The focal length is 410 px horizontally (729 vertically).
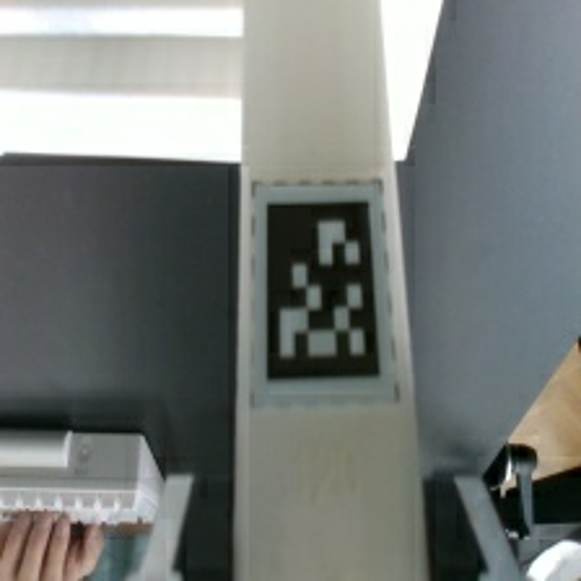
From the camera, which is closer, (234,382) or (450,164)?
(450,164)

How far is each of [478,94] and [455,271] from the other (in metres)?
0.090

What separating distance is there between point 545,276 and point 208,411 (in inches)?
11.25

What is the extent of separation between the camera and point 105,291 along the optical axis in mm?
289

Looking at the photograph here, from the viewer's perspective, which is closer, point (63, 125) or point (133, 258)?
point (63, 125)

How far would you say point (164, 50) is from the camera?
16.5 centimetres

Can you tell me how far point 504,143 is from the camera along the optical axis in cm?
21.7

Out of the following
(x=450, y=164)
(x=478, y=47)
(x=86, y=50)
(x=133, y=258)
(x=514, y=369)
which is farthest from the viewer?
(x=514, y=369)

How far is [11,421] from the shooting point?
40.6 cm

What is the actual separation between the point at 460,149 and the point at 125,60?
16.5 cm

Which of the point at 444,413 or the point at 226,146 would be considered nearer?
the point at 226,146

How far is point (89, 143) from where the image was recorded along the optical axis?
0.173 metres

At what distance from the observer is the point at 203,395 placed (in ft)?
1.225

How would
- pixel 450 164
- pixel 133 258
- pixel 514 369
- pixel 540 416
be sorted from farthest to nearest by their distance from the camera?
pixel 540 416, pixel 514 369, pixel 133 258, pixel 450 164

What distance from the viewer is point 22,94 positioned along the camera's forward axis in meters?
0.161

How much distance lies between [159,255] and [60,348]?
125 mm

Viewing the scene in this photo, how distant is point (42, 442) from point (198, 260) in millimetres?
249

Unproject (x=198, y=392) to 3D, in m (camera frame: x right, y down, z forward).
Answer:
(-0.087, 0.055, 0.372)

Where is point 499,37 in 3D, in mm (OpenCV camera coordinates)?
(92, -63, 184)

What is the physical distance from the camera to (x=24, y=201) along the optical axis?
0.789 feet

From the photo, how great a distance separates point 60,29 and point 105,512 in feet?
1.142

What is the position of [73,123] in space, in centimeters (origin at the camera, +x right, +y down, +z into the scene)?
(-9.0, -3.7, 16.7)

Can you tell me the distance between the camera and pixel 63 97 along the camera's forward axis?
0.161 meters
